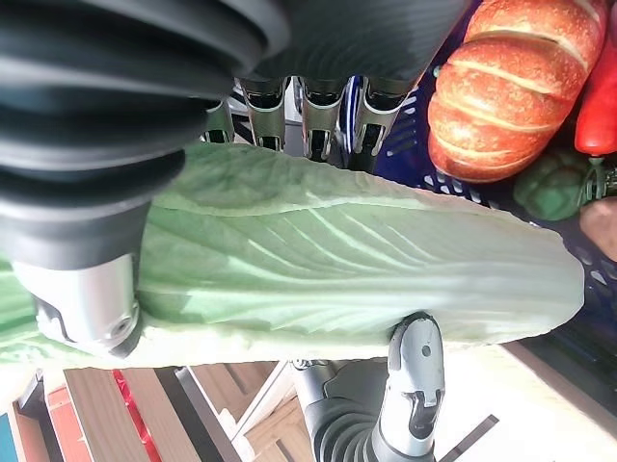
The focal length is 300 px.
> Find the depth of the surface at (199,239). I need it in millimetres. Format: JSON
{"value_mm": 103}
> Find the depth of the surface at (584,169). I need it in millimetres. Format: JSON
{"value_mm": 342}
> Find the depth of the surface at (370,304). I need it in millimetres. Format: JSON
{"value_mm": 114}
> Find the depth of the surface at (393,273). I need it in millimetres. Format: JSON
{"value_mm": 115}
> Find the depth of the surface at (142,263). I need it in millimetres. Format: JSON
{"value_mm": 96}
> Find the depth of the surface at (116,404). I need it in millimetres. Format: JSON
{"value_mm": 496}
